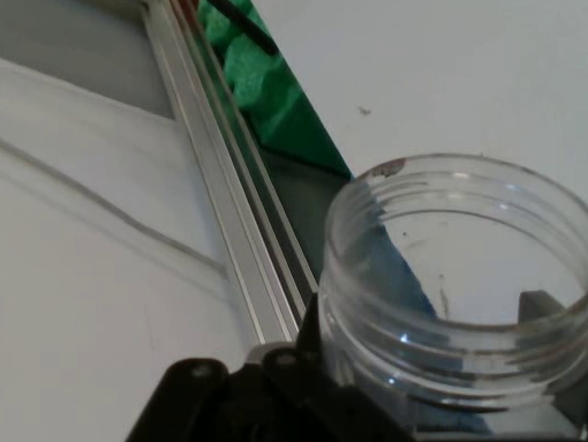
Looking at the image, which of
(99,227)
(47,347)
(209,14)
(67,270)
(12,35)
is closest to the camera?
(47,347)

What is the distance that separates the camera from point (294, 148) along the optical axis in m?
0.859

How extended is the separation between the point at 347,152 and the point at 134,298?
0.769 feet

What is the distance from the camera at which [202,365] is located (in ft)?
0.453

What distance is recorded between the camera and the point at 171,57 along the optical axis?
3.017ft

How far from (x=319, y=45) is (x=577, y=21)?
0.845 ft

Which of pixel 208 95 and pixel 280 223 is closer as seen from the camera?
pixel 280 223

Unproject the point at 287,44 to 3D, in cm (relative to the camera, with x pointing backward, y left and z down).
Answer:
(-67.3, 0.6, -17.1)

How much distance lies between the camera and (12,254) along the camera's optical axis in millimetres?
588

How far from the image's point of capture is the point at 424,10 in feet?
1.739

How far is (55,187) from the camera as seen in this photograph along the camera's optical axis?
0.677m

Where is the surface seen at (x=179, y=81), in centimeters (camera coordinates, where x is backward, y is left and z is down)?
(-88.2, 14.5, -17.7)

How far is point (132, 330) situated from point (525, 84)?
0.373 meters

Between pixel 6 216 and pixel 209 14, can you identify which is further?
pixel 209 14

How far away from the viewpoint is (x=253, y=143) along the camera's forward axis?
31.25 inches

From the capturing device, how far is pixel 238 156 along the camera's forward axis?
74.9 cm

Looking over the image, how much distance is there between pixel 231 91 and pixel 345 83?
11.96 inches

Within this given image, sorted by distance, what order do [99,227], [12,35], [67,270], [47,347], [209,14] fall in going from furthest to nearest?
[209,14] → [12,35] → [99,227] → [67,270] → [47,347]

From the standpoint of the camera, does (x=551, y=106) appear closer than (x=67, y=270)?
Yes

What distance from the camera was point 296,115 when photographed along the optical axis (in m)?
0.820

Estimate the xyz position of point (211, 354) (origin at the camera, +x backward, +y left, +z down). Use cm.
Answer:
(-63.1, 7.4, 12.0)

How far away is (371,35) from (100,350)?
33.8cm

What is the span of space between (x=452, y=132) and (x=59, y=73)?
531 millimetres
